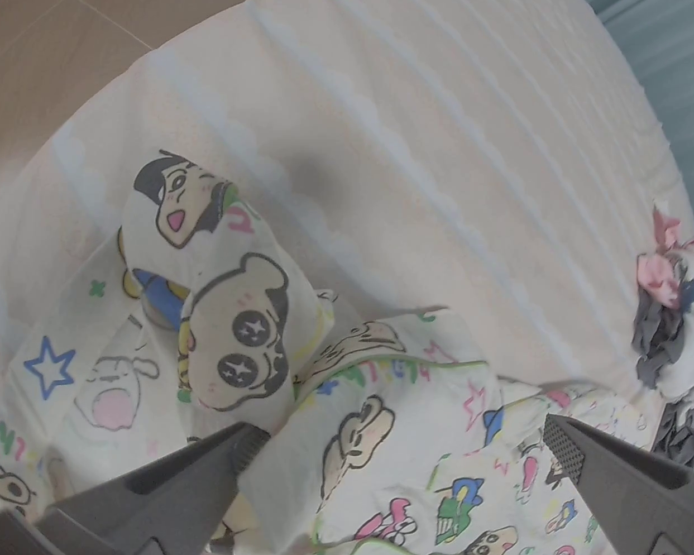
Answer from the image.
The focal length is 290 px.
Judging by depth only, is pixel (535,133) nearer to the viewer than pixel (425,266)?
nope
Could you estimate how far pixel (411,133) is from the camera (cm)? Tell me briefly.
Seen from the camera, pixel (411,133) lies at a depth of 18.8 centimeters.
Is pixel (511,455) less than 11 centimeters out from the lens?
nope
